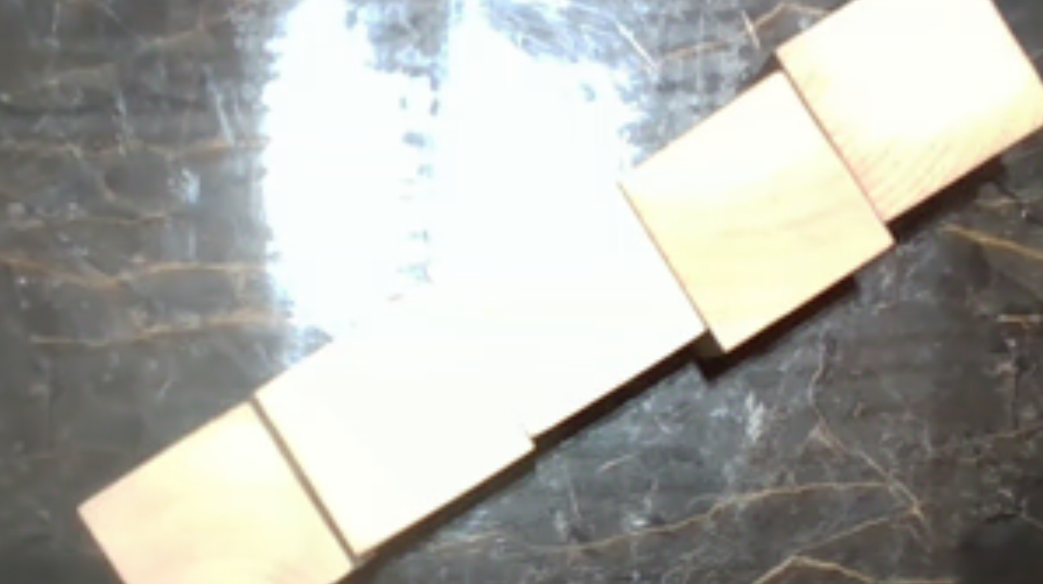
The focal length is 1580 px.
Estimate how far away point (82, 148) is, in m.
0.42
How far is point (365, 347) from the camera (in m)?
0.38
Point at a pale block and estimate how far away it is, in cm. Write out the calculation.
Pixel: (750, 201)
Edges: (696, 129), (809, 298)
Size in the image = sqrt((809 - 696)^2 + (298 - 129)^2) = 203 px
Real size: about 4.8 cm
Depth = focal length * real size / size in the image = 1580 * 4.8 / 203 = 37.4 cm
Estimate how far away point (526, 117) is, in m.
0.42
